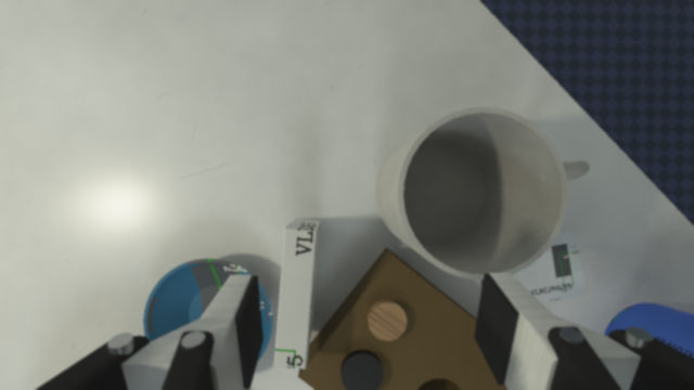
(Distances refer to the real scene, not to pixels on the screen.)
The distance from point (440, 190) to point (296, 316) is 146 mm.
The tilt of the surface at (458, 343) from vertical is 90 deg.
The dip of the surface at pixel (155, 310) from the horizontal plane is 43 deg.
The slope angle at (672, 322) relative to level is 87 deg.
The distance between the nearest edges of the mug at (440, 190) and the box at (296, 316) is 46 mm.
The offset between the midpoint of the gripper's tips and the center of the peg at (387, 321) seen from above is 61 mm.
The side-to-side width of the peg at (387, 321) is 26 mm.
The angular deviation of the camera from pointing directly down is 2 deg.
